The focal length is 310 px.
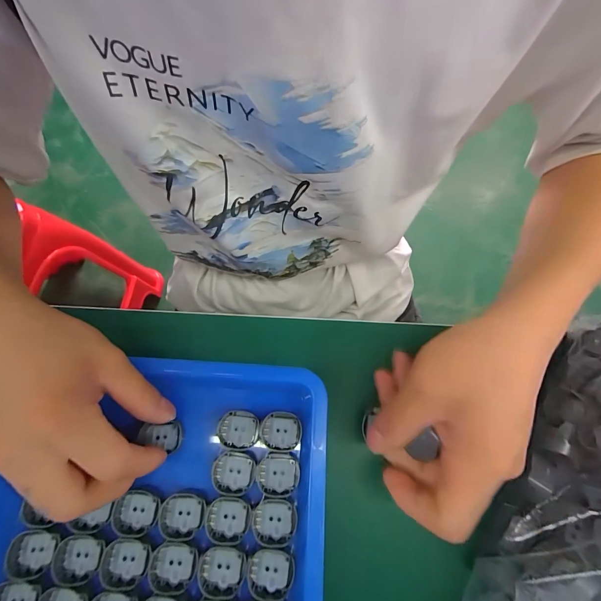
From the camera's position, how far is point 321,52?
147 mm

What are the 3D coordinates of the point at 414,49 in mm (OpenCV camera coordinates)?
(58, -128, 156)

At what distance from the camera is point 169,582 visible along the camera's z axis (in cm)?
19.2

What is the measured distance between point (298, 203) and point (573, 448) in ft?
0.814

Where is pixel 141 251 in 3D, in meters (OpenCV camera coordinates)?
(-0.517, -0.160, 0.999)

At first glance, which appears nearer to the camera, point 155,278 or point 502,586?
point 502,586

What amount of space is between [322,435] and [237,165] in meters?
0.198

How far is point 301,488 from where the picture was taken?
209 mm

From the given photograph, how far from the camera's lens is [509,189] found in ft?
3.389

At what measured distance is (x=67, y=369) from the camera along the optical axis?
0.544 feet

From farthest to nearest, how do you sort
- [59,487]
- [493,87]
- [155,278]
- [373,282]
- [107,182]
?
[107,182]
[155,278]
[373,282]
[493,87]
[59,487]

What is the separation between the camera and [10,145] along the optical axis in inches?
9.53

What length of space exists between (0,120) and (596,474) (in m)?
0.459

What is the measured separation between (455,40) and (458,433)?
7.89 inches

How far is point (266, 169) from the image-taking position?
0.738 feet

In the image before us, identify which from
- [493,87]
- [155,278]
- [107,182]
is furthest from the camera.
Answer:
[107,182]

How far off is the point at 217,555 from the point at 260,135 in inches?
10.51

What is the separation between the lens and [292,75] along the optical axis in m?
0.156

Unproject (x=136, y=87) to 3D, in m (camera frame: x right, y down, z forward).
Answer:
(-0.095, -0.124, 0.177)

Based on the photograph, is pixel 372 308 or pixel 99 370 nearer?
pixel 99 370

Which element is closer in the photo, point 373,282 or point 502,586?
point 502,586

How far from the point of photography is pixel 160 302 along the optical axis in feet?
3.334

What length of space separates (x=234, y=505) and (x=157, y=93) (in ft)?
0.857
